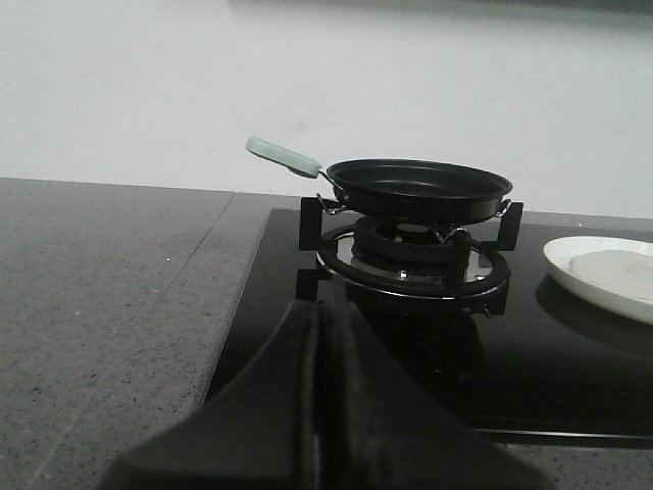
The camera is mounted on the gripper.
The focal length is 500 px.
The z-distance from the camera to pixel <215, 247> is fifty-one centimetres.
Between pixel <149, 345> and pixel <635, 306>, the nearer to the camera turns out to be pixel <149, 345>.
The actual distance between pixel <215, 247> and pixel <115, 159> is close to thirty-one centimetres.
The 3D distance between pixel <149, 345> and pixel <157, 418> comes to seven centimetres.
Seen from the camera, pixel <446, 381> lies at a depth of thirty centimetres.
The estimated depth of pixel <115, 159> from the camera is seventy-two centimetres.
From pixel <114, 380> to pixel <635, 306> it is thirty-six centimetres.
